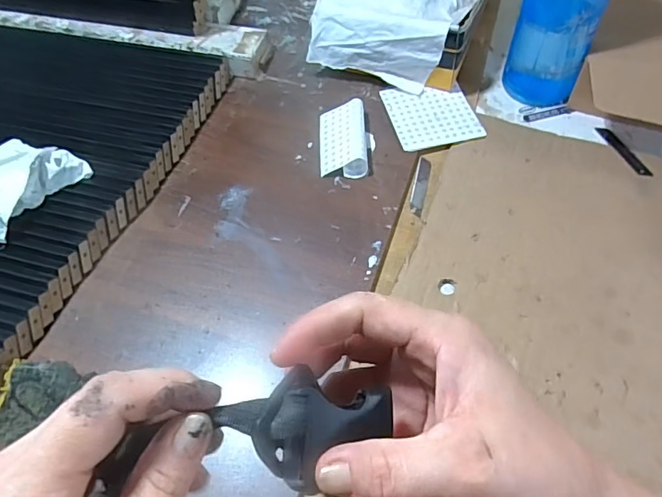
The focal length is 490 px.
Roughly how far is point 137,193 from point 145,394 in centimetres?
51.2

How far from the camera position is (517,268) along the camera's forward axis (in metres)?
0.583

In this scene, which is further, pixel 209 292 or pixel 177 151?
pixel 177 151

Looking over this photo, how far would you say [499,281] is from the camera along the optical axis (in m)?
0.572

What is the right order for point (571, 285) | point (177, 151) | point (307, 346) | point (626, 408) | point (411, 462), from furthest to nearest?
point (177, 151), point (571, 285), point (626, 408), point (307, 346), point (411, 462)

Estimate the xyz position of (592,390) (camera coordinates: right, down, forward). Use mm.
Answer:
(270, 146, 502)

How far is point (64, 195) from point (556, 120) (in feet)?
2.250

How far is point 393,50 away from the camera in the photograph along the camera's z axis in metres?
0.696

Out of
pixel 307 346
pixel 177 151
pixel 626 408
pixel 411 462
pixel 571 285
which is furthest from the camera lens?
pixel 177 151

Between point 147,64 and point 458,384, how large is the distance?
0.739 meters

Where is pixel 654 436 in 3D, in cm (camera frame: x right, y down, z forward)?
(31.4, 18.3, 47.3)

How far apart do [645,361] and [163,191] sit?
24.14 inches

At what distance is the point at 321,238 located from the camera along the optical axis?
60.7 cm

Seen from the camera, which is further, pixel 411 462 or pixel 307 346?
pixel 307 346

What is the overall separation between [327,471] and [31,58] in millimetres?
874

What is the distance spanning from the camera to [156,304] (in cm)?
57.6

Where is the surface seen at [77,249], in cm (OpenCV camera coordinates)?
(-29.9, 0.1, 57.5)

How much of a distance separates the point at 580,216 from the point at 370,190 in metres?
0.269

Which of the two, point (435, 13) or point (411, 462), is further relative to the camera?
point (435, 13)

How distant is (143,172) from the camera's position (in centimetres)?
62.9

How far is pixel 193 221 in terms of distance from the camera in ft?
2.069

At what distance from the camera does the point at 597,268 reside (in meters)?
0.579

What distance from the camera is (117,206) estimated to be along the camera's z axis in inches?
24.01
